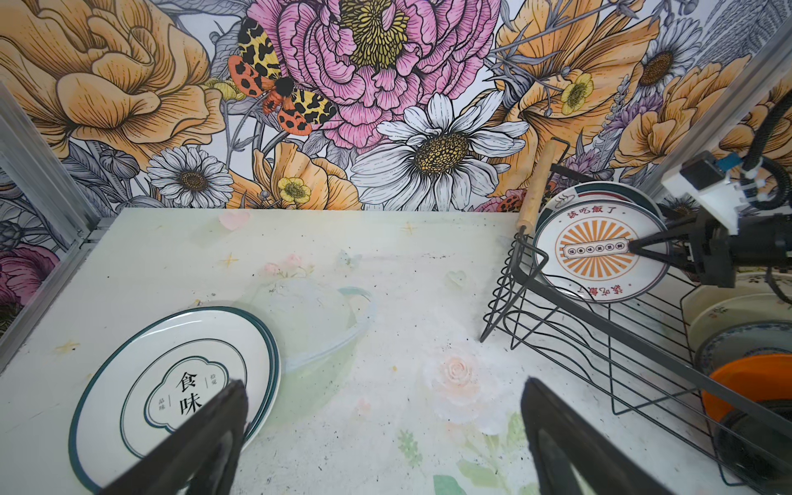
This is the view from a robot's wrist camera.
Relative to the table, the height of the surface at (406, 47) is 11.0 inches.
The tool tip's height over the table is 10.8 inches.
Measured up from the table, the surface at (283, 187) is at 1.8 inches.
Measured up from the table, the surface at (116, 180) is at 2.1 inches.
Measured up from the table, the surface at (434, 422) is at 0.0 inches.
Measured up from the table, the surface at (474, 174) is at 3.3 inches.
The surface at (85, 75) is 8.2 inches above the table.
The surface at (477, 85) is 9.6 inches above the table.
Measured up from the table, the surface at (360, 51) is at 10.6 inches.
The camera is 14.8 inches above the table.
